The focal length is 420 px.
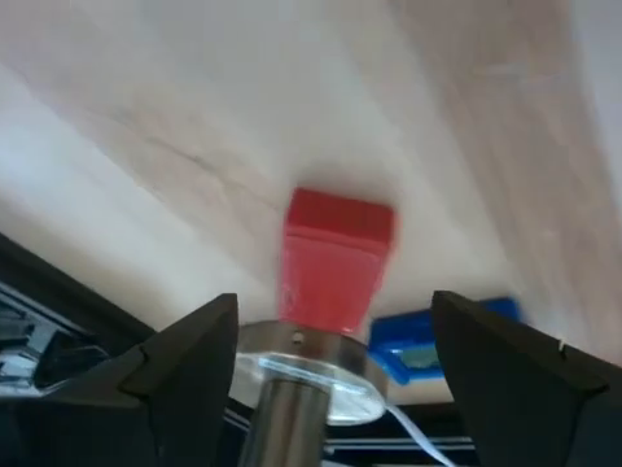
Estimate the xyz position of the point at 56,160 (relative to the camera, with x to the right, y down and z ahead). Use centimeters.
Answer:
(-9.5, -2.7, 15.3)

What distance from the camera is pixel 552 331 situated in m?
0.184

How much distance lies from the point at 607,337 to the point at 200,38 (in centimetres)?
19.6

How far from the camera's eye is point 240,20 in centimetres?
10.3

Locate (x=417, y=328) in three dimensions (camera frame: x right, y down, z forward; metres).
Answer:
(0.045, 0.040, 0.176)

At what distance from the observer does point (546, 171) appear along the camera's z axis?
0.400 ft

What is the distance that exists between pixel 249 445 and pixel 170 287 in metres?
0.089

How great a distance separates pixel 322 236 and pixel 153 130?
2.54 inches

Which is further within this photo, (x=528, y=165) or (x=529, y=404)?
(x=528, y=165)

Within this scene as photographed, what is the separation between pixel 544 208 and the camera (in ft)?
0.433

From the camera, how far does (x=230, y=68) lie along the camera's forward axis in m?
0.113

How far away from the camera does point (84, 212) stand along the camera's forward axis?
175mm

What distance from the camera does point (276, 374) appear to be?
0.217 m

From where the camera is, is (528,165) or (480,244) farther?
(480,244)

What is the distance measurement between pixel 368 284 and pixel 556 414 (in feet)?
0.288

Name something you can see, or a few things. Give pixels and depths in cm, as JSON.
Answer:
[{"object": "small red block", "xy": [334, 265], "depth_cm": 14.4}]

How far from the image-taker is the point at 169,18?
0.347ft

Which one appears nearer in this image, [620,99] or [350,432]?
[620,99]
